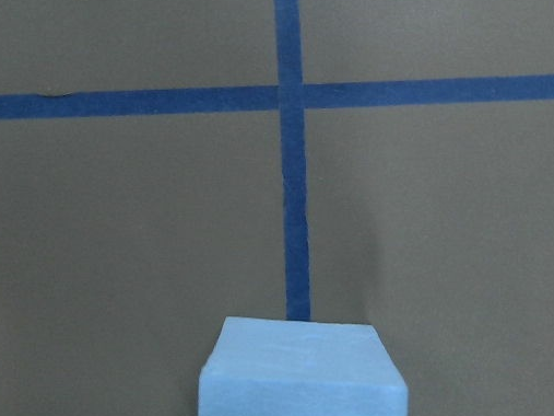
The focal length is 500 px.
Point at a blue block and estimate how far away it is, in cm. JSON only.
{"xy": [290, 388], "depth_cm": 14.0}
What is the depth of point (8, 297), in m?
0.204
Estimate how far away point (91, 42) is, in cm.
20.1
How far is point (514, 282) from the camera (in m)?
0.204
